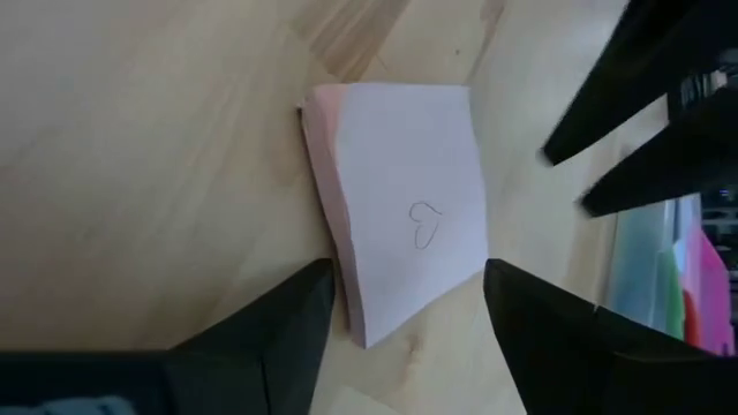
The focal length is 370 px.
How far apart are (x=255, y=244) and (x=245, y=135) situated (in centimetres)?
2.6

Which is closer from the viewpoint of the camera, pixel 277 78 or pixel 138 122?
pixel 138 122

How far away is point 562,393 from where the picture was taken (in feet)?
0.230

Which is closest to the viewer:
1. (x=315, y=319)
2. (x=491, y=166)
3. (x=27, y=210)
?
(x=27, y=210)

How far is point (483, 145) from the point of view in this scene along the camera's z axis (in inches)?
6.25

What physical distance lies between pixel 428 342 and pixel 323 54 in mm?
100

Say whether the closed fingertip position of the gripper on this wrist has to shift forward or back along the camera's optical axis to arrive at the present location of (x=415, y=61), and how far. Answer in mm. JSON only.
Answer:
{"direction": "forward", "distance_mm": 19}

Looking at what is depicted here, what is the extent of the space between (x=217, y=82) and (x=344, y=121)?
0.103 feet

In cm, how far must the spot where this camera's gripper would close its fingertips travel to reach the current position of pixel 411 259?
0.5

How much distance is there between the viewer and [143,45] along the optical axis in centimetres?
7.2

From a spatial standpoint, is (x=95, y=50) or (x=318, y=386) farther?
(x=318, y=386)

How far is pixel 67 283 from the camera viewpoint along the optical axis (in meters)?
0.064

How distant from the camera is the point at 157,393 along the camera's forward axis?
36 millimetres

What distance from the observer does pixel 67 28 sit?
2.52 inches

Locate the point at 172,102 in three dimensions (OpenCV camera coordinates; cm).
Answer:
(-4.0, -2.2, 7.5)

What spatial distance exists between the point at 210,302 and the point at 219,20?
62 millimetres

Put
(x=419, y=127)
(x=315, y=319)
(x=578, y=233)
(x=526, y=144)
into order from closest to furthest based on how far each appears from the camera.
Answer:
(x=315, y=319)
(x=419, y=127)
(x=526, y=144)
(x=578, y=233)

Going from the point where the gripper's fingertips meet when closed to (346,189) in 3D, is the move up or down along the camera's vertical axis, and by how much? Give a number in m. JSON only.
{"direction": "up", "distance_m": 0.024}

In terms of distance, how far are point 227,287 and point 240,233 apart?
12mm

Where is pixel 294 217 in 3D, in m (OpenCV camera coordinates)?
(-0.019, 0.002, 0.095)

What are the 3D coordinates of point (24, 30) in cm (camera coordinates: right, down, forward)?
(-5.6, -2.9, 6.0)

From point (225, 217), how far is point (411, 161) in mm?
57

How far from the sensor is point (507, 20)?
17.5 centimetres

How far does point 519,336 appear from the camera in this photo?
8.5cm

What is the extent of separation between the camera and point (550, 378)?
0.074m

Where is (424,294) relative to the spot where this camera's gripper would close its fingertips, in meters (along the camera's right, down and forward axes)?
(0.007, 0.008, 0.009)

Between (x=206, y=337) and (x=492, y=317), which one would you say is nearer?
(x=206, y=337)
